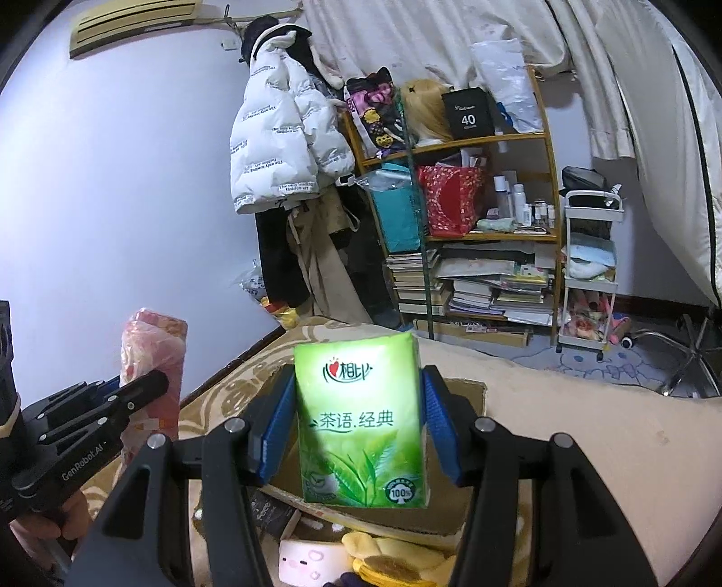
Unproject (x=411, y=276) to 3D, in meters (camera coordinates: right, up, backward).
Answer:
(0.197, 0.091, -1.058)

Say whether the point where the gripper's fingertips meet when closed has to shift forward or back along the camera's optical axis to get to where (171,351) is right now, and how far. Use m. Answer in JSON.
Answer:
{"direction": "forward", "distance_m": 0.030}

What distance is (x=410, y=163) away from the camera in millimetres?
821

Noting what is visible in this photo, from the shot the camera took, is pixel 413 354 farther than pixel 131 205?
No

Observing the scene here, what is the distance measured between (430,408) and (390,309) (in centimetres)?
118.4

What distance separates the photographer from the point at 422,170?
2.776ft

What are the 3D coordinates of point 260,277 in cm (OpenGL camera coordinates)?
(-45.0, 9.9, -119.9)

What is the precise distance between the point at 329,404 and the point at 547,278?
3.164 feet

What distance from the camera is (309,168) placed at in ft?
2.637

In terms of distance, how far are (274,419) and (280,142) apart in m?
0.887

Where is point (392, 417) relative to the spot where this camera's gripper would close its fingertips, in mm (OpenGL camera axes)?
(11, -6, 34)

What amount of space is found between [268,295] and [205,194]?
56.2 cm

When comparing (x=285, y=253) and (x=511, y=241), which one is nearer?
(x=511, y=241)

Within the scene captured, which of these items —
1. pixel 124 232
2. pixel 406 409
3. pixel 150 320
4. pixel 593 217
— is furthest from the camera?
pixel 124 232

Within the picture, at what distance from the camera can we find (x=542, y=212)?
2.472ft

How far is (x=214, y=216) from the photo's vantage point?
3.637ft

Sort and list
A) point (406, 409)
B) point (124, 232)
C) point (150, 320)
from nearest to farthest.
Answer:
1. point (406, 409)
2. point (150, 320)
3. point (124, 232)

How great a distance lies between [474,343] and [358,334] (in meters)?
0.663

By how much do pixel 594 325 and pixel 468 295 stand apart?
523 mm

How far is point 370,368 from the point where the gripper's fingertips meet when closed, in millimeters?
30

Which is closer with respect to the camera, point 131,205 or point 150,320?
point 150,320

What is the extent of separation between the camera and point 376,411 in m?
0.097

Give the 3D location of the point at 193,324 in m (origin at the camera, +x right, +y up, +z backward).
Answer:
(-0.755, -0.111, -1.101)

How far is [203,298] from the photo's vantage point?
1125 mm

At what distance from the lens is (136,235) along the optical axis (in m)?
0.868

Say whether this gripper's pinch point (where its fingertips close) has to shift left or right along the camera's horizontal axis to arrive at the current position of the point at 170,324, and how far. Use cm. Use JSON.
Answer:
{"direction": "left", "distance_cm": 13.6}

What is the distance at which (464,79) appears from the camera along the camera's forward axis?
0.668m
